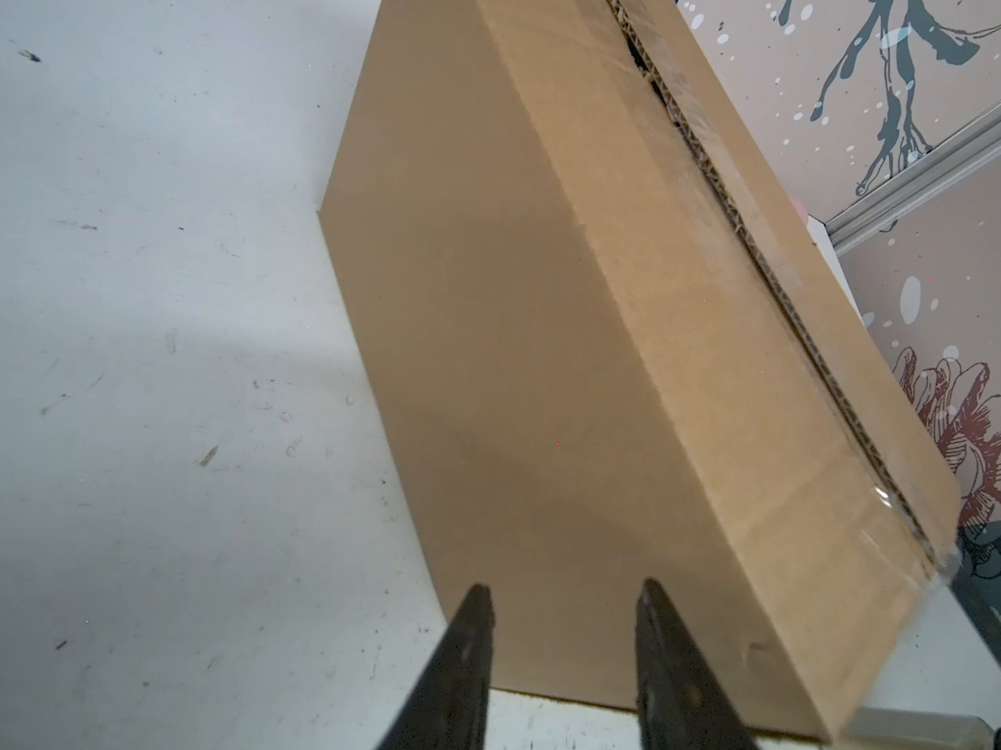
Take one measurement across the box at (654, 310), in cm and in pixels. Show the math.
True size ≈ 19.6 cm
Endpoints: (396, 462), (802, 224)
Size in pixels = √((802 - 396)² + (462 - 224)²) = 471 px
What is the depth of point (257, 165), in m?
0.25
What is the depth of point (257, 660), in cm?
16.9
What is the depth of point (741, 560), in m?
0.10
